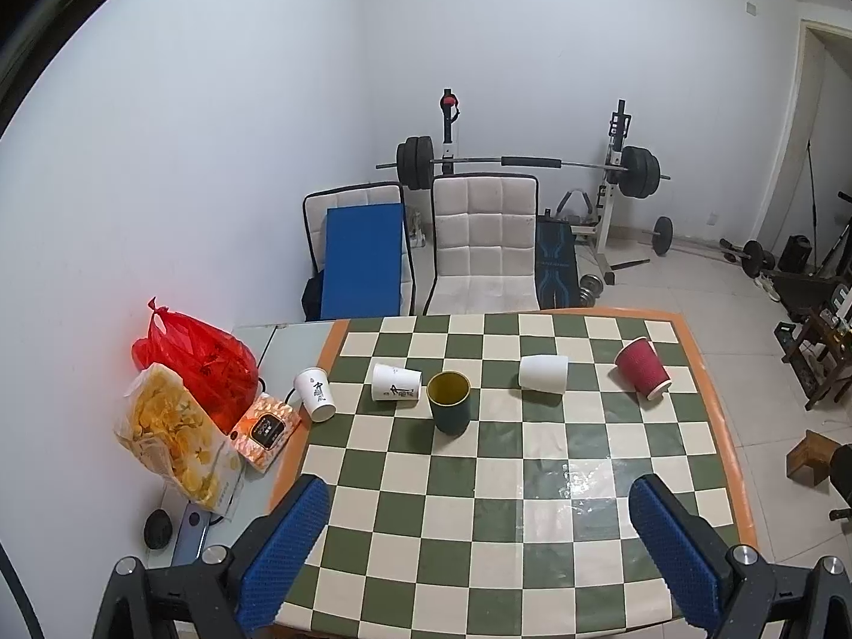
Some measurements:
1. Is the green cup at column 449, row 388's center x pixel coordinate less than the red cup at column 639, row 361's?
Yes
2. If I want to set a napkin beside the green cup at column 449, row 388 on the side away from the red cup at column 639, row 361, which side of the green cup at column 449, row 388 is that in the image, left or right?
Left
